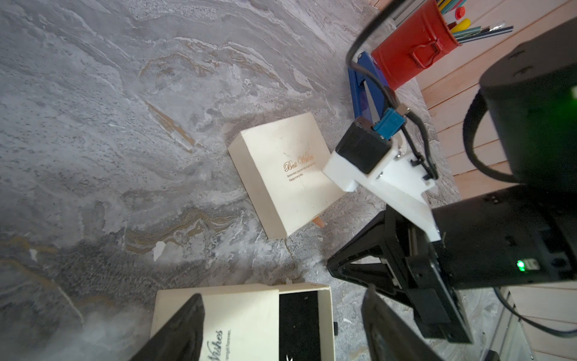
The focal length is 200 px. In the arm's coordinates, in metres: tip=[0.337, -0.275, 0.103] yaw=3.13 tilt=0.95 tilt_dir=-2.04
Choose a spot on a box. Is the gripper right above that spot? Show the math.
Box: at (243, 315)
Going straight down, the gripper lands at: (242, 288)
Error right in the picture: about 0.002 m
Error up in the picture: about -0.015 m
Picture right, in the arm's axes = (cos(yaw), sin(yaw)) = (cos(3.13), sin(3.13)) = (-1.000, 0.012)
Picture up, in the arm's axes = (-sin(yaw), cos(yaw)) = (-0.012, -1.000)
Move = error right * picture right + error up * picture up = 0.002 * (-1.000, 0.012) + (-0.015) * (-0.012, -1.000) = (-0.002, 0.015) m
Goal = tip + move = (0.337, -0.275) + (-0.002, 0.015) = (0.335, -0.260) m
Distance to move = sqrt((-0.002)^2 + 0.015^2) = 0.015 m
Lined up (within 0.02 m)? 0.015 < 0.02, so yes
